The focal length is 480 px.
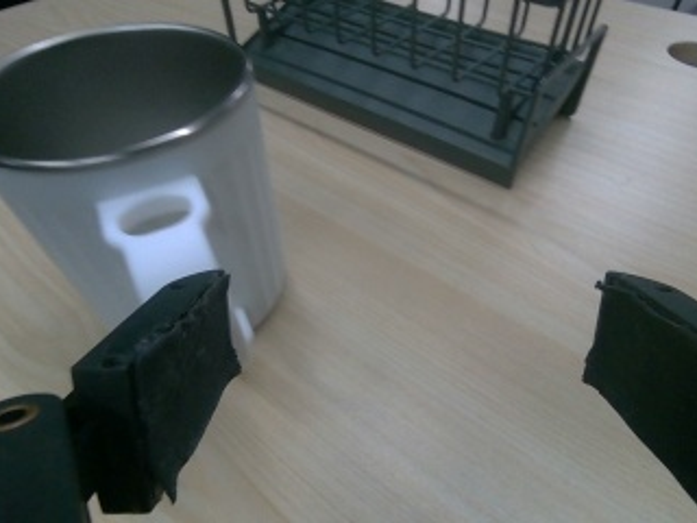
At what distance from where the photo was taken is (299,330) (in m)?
0.205

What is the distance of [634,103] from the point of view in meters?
0.316

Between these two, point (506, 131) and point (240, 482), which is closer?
point (240, 482)

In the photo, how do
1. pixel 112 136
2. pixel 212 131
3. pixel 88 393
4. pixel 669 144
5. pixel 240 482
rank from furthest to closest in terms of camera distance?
pixel 669 144
pixel 112 136
pixel 240 482
pixel 212 131
pixel 88 393

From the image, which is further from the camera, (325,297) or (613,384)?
(325,297)

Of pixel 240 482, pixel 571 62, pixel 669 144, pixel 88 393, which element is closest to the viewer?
pixel 88 393

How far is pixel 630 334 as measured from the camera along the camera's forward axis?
0.084m

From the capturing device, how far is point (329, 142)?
0.296m

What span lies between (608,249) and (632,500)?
0.389 ft

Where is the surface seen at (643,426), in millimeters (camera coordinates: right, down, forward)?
(53, 29, 82)

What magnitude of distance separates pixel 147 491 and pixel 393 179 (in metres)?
0.223

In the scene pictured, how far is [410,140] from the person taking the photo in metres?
0.287

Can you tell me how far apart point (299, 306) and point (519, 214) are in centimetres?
12.6

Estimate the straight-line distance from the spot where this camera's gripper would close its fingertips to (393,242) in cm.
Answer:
12.6

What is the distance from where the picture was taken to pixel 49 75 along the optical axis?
167mm

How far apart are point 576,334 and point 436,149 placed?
0.439 ft

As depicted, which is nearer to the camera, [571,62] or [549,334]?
[549,334]

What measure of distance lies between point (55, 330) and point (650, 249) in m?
0.280

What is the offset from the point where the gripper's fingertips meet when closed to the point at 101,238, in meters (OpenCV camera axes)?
(-0.082, -0.013, 0.021)

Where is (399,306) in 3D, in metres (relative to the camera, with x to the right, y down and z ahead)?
(0.023, 0.020, 0.211)

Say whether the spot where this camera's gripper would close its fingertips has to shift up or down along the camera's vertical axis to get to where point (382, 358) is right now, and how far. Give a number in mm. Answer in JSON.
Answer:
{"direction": "down", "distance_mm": 33}

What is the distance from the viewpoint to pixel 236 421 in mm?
179

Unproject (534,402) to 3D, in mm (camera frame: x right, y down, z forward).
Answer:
(71, 54, 178)

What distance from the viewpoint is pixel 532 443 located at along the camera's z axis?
6.61 inches

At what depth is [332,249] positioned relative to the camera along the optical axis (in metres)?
0.235

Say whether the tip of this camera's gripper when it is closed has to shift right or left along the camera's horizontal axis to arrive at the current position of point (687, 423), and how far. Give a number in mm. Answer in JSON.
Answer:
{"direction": "right", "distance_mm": 40}

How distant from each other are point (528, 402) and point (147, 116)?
0.187 m
